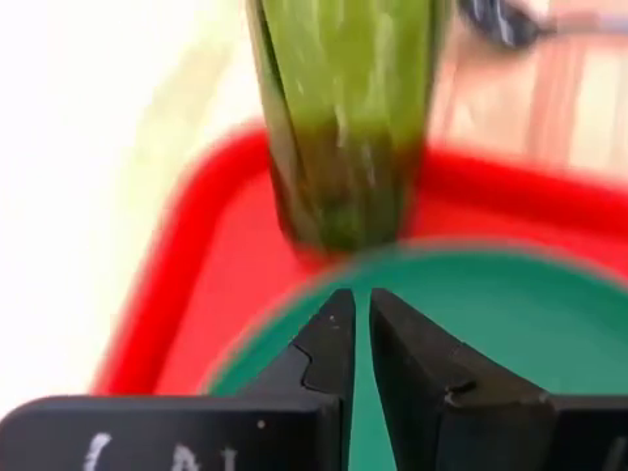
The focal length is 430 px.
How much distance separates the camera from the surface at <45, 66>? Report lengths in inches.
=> 11.3 inches.
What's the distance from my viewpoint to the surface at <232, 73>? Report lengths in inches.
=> 10.6 inches.
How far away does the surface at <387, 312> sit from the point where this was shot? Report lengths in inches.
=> 3.5 inches.
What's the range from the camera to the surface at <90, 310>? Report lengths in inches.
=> 8.8 inches.
